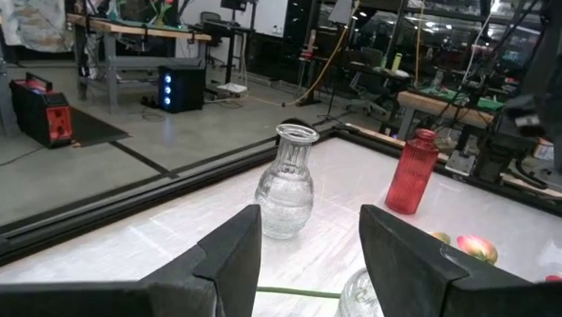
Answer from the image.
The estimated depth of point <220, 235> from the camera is 0.08 meters.
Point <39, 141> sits 2.24 meters from the camera.
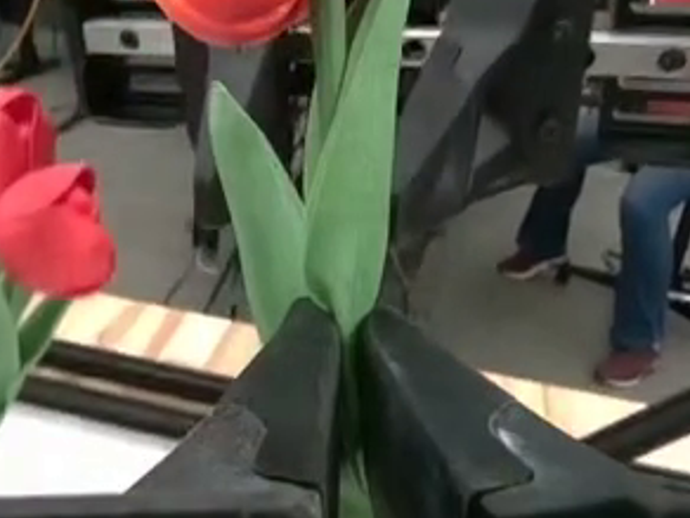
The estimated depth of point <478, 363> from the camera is 2.30 meters.
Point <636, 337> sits 2.31 meters from the camera.
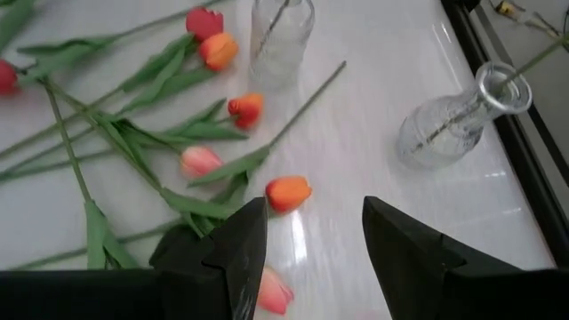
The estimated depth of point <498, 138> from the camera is 0.39 meters.
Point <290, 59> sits 0.31 meters from the camera.
